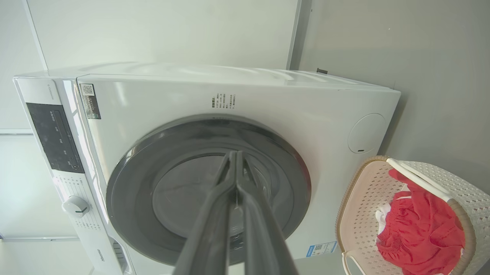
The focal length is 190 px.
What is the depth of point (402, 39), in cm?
47.0
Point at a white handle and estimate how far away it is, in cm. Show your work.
Location: (438, 191)
Opposite edges: (386, 159), (451, 198)
Size in the image = √((451 − 386)² + (198 − 159)²) = 76 px
Actual size ≈ 11.6 cm
Depth = focal length × actual size / size in the image = 190 × 11.6 / 76 = 29.0 cm
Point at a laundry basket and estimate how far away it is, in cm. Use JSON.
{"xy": [373, 188], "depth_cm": 43.3}
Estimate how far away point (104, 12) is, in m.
0.77
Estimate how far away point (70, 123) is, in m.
0.41
